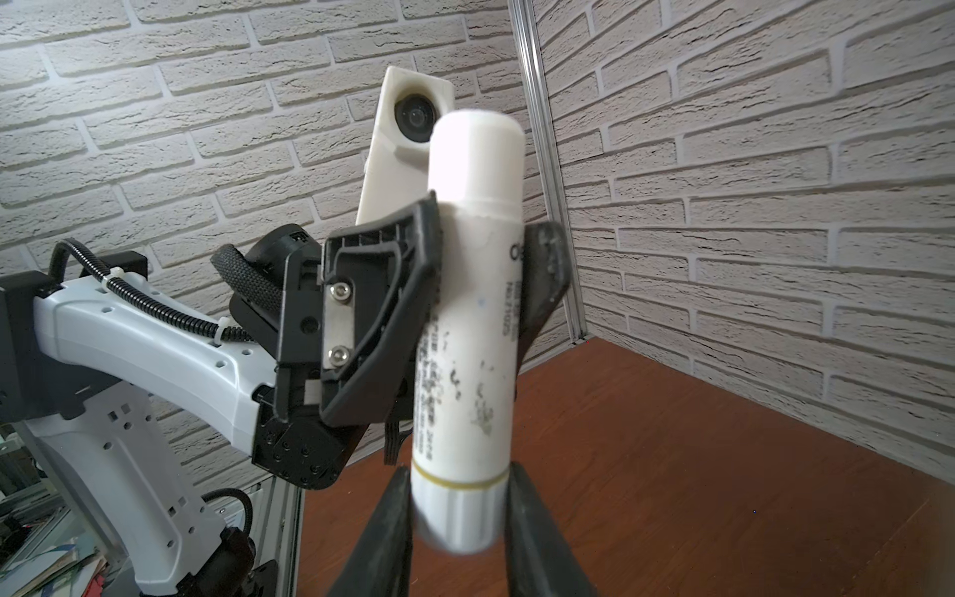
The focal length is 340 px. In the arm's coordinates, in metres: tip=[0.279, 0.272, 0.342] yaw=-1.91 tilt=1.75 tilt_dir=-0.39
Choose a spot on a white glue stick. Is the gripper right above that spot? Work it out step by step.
White glue stick: at (470, 320)
Going straight down, the gripper lands at: (453, 482)
Error right in the image ≈ 0.018 m
Error up in the image ≈ -0.009 m, ignoring height (the point only appears above the landing spot because of the viewpoint)
Image right, in the arm's axes = (cos(yaw), sin(yaw)) = (cos(-1.91), sin(-1.91)) = (-0.333, -0.943)
Image up, in the arm's axes = (-sin(yaw), cos(yaw)) = (0.943, -0.333)
Move = error right · image right + error up · image up = 0.018 · (-0.333, -0.943) + (-0.009) · (0.943, -0.333) = (-0.014, -0.014) m
Goal = tip + move = (0.279, 0.272) + (-0.014, -0.014) = (0.265, 0.258) m
Length of the move = √((-0.014)² + (-0.014)²) = 0.01980 m
Lined up (within 0.02 m)? 0.01980 < 0.02, so yes
